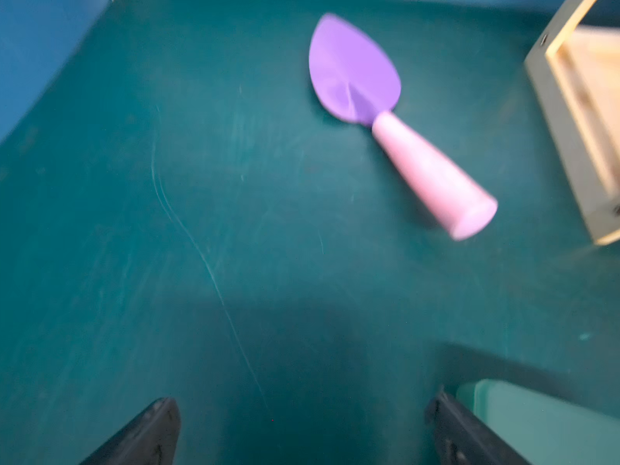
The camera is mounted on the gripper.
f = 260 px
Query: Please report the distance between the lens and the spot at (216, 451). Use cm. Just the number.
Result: 11.2
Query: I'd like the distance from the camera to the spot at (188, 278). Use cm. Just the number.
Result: 14.5
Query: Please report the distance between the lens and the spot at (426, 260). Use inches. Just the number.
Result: 6.1
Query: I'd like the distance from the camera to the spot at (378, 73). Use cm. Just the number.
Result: 21.6
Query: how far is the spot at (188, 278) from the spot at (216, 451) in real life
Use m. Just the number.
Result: 0.080
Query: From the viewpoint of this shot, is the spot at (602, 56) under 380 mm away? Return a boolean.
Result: true
